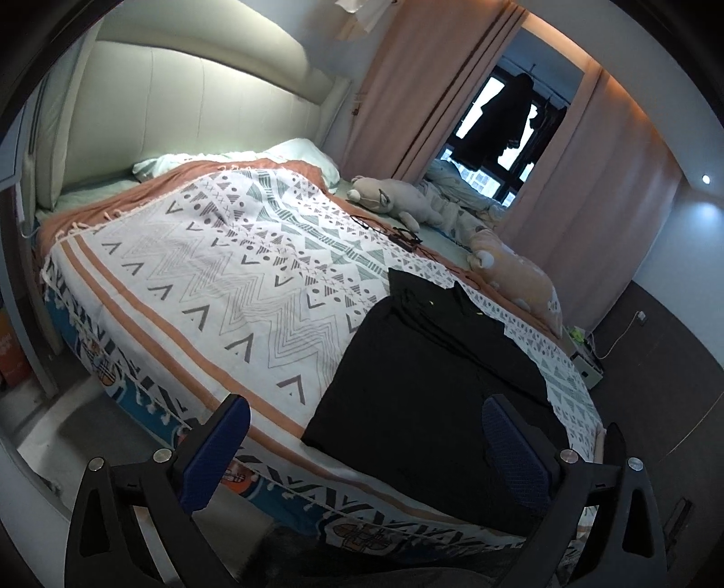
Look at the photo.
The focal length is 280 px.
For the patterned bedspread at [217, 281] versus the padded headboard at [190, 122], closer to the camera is the patterned bedspread.
